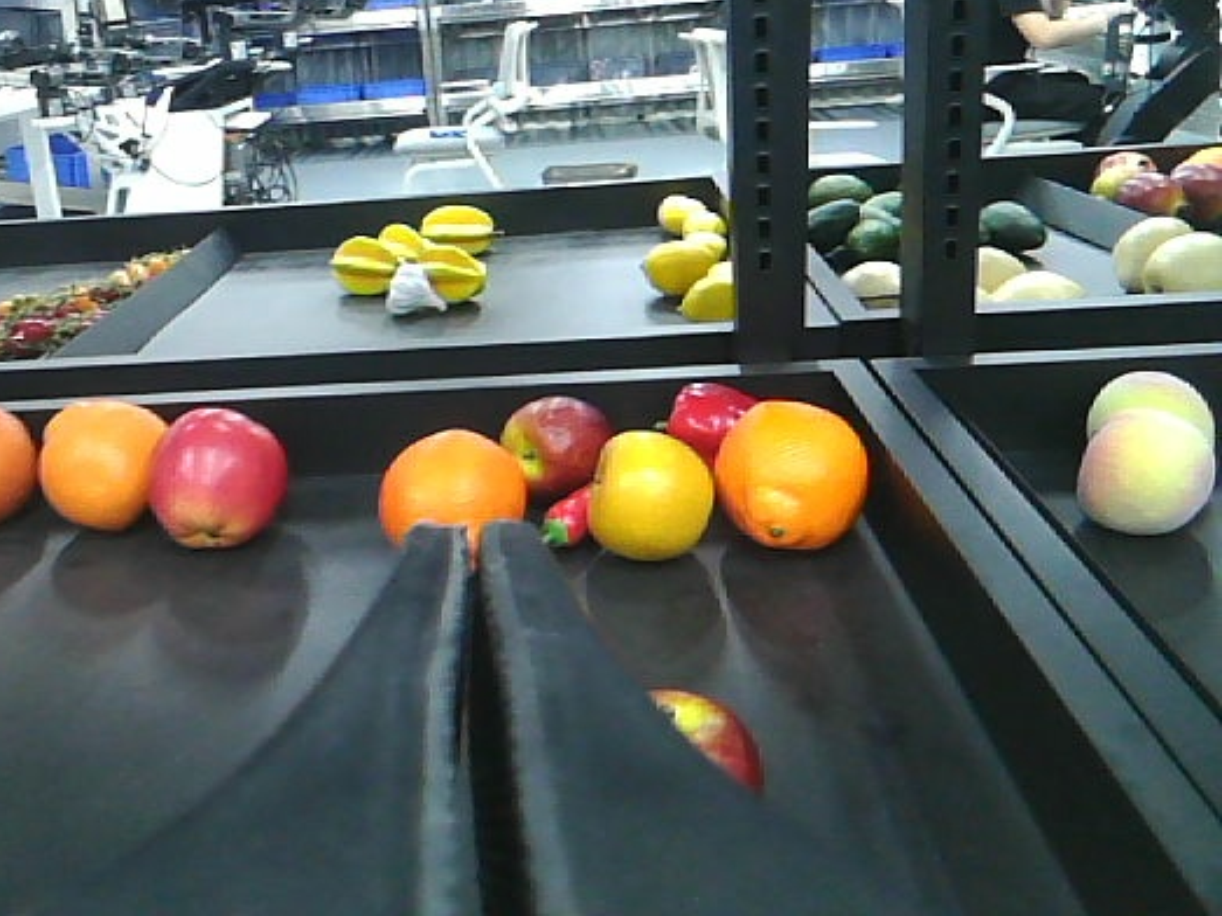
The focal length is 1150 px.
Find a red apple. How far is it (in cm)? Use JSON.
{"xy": [218, 489], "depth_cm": 77.8}
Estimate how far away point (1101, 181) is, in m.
1.459
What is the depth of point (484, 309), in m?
1.329
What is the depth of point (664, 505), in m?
0.706
